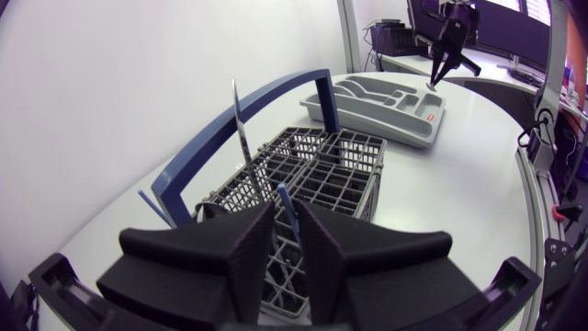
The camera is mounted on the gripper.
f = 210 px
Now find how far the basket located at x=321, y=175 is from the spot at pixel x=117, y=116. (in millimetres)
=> 565 millimetres.
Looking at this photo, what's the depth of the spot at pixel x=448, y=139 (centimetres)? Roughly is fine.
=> 38 centimetres.
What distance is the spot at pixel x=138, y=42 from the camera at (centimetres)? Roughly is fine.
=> 42 centimetres.
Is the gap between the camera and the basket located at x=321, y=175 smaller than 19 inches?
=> Yes.
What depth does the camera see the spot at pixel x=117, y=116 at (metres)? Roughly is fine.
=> 0.44 metres.
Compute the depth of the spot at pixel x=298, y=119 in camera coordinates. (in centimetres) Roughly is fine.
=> 60 centimetres.
